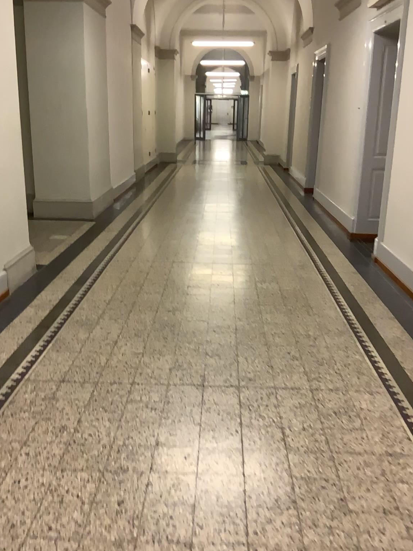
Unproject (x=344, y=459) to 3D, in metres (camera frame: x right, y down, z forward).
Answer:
(0.61, 0.82, 2.58)

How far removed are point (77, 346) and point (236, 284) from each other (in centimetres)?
172

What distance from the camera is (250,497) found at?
232cm

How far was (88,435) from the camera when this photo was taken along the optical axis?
8.92 feet

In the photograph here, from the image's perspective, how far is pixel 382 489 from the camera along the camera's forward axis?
2384mm

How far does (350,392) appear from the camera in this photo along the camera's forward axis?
3.18m

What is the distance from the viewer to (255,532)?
213cm

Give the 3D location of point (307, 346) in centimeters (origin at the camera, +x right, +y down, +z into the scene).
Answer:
(66, 47, 379)

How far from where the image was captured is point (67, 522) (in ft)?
7.08

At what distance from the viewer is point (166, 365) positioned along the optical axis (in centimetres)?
347

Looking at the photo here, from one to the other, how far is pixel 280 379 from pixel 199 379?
1.53 feet

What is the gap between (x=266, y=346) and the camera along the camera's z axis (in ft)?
12.4

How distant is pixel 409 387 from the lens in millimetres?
3246

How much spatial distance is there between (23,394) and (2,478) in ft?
2.36

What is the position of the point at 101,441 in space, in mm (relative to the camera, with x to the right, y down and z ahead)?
(-484, 765, 2678)

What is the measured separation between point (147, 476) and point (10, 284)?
2736 millimetres
